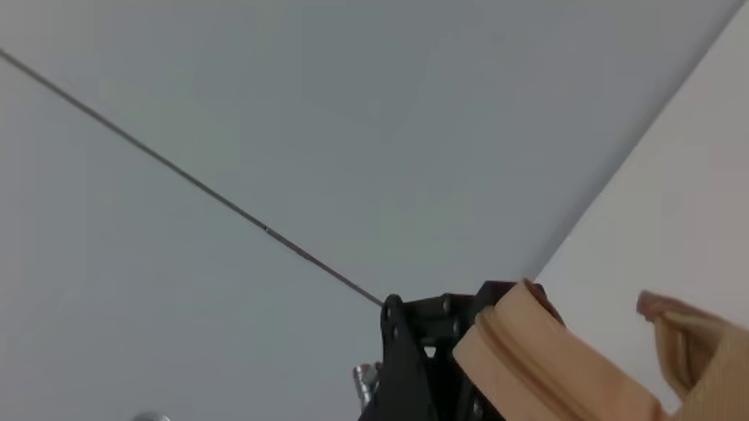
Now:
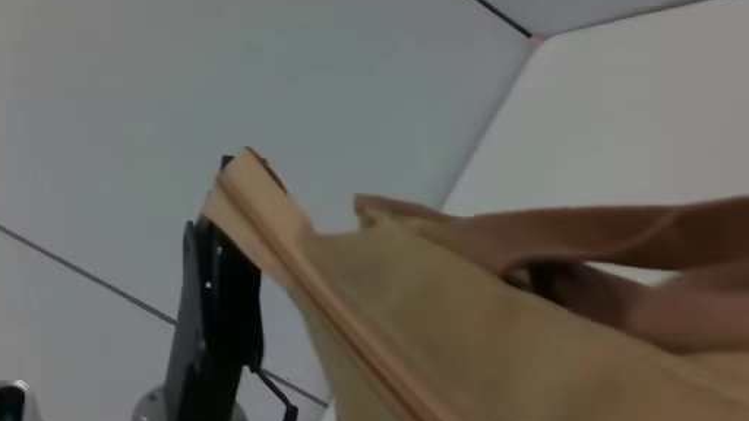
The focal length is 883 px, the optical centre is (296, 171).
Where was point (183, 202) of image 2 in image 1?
[333, 131]
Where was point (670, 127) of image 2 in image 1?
out of view
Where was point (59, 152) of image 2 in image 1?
[204, 66]
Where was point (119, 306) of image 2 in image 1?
[256, 236]
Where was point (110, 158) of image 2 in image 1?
[258, 76]
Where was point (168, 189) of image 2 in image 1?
[319, 115]
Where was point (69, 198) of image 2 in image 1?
[212, 117]
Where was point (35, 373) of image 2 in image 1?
[166, 298]
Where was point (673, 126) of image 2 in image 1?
out of view
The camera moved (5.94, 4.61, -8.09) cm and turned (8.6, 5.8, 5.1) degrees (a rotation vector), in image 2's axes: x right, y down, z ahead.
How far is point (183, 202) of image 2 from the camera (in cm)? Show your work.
Match in image 1: (333, 131)
Lens distortion: small
With the camera's turn undone = (333, 131) rotated by (-8.6, -5.8, -5.1) degrees = (246, 265)
Shift in x = 246 - 183 = 63 px
Pixels from centre = 246 - 296 = -50 px
Depth = (focal length * move right - pixels from centre * move ahead) / shift = (883 * 5.94 - (-50) * (-8.09)) / 63 = (5245.02 - 404.5) / 63 = 4840.52 / 63 = 76.8 cm
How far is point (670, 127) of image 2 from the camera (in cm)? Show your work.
Match in image 1: out of view, so can't triangulate
Estimated depth ≈ 58.3 cm
